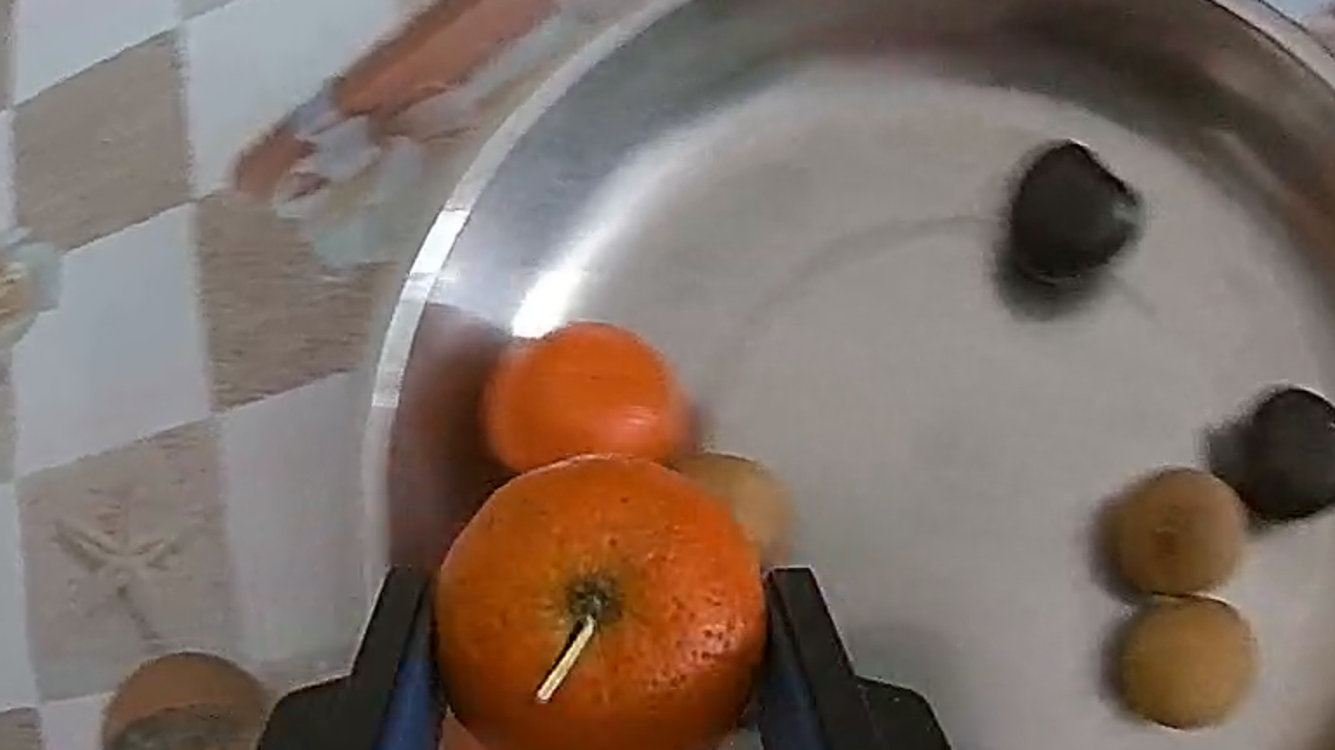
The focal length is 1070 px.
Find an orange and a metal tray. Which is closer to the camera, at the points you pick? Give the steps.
Orange: at (617, 556), depth ≈ 10.7 cm
Metal tray: at (771, 172), depth ≈ 23.5 cm
Depths: 10.7 < 23.5
Closer: orange
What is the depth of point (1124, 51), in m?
0.211
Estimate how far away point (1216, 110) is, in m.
0.203
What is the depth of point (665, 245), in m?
0.234
